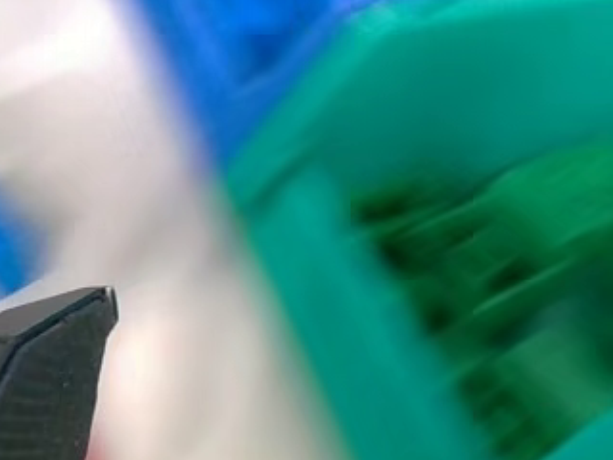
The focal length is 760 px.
Depth of pixel column 504, row 359 from the viewer in millimeters? Use a full sentence.
Answer:
Along the camera's viewing axis, pixel column 504, row 359 is 187 mm out.
Depth of pixel column 525, row 284 from the viewer in millimeters? Use a full sentence.
Answer:
Along the camera's viewing axis, pixel column 525, row 284 is 199 mm out.
Depth of pixel column 382, row 315 from the viewer in millimeters? Use a full sentence.
Answer:
Along the camera's viewing axis, pixel column 382, row 315 is 163 mm out.
Depth of pixel column 211, row 439 from the viewer in millimeters? Use a full sentence.
Answer:
Along the camera's viewing axis, pixel column 211, row 439 is 203 mm out.
Depth of pixel column 424, row 198 from the viewer in millimeters? Use a full sentence.
Answer:
Along the camera's viewing axis, pixel column 424, row 198 is 220 mm out.
Depth of pixel column 179, row 397 from the viewer in millimeters? Use a full sentence.
Answer:
Along the camera's viewing axis, pixel column 179, row 397 is 212 mm out.
If I'm looking through this camera, how far away is pixel column 349, row 68 in millimeters? Use a full sentence.
Answer:
Pixel column 349, row 68 is at a depth of 183 mm.
So how far is pixel column 349, row 68 from pixel column 179, row 397 in millimeters? Use a full sentence.
Answer:
The distance from pixel column 349, row 68 to pixel column 179, row 397 is 101 mm.
